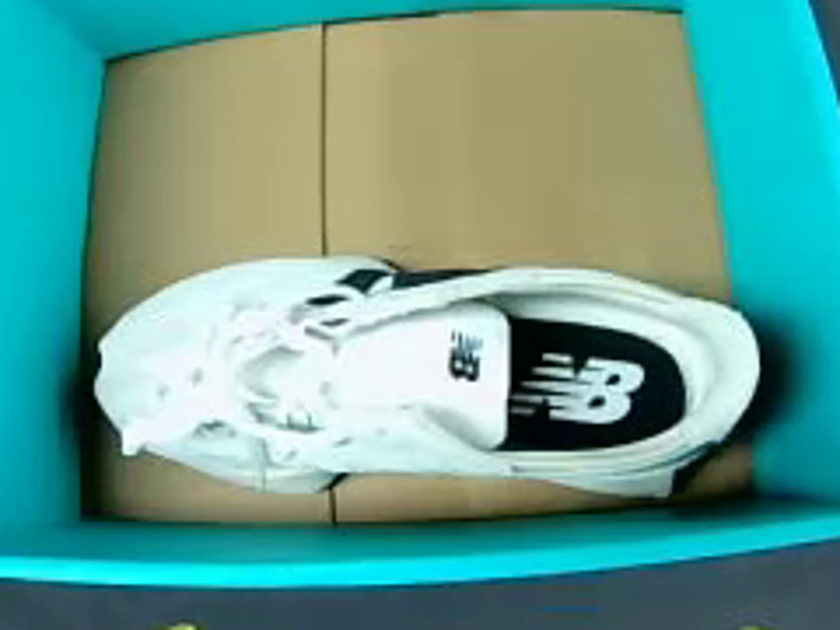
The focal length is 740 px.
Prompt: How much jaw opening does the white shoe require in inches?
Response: 2.9

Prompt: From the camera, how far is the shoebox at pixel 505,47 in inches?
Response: 15.1

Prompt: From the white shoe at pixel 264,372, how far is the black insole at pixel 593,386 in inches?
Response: 5.4

